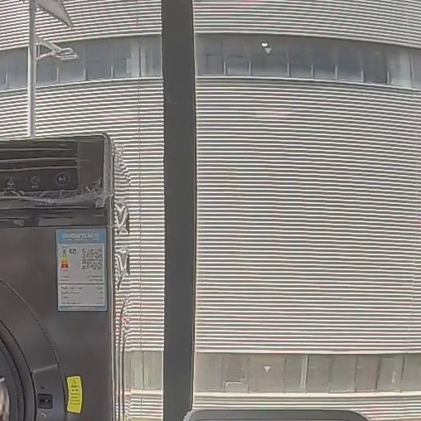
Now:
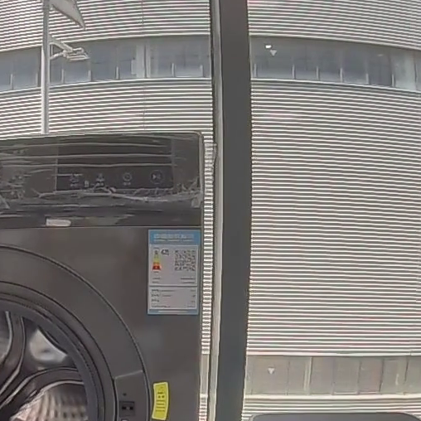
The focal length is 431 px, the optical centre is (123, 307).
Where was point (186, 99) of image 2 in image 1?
[138, 100]
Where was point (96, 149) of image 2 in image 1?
[8, 155]
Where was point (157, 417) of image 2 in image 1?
[73, 410]
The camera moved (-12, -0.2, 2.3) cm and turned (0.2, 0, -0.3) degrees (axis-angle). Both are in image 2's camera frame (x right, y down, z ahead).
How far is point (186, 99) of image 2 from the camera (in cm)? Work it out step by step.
In image 1: (138, 100)
Lens distortion: too large to triangulate
Estimated depth ≈ 102.7 cm
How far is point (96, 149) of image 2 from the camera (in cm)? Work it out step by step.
In image 1: (8, 155)
Lens distortion: too large to triangulate
Estimated depth ≈ 53.8 cm
